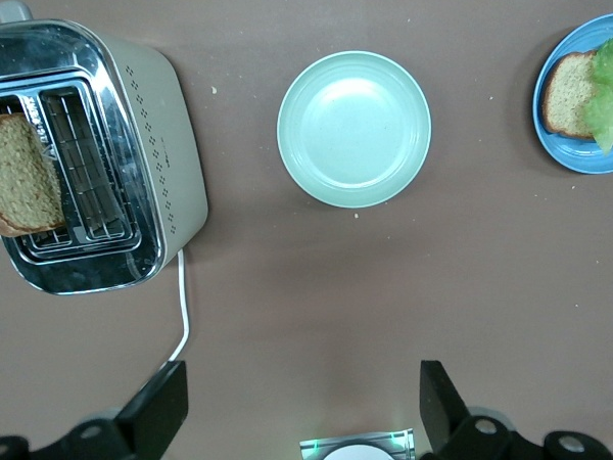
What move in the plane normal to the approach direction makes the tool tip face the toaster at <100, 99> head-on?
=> Left 7.5 in, then up 5.9 in
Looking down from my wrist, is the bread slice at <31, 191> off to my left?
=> Yep
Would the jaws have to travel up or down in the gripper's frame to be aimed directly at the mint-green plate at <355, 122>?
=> Up
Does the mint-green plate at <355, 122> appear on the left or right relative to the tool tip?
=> Right
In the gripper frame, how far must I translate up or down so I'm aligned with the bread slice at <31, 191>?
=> Up 2.8 in
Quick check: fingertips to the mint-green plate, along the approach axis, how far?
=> 14.8 in
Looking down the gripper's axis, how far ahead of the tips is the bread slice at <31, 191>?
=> 7.9 in
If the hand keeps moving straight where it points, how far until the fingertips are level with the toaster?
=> 7.6 in
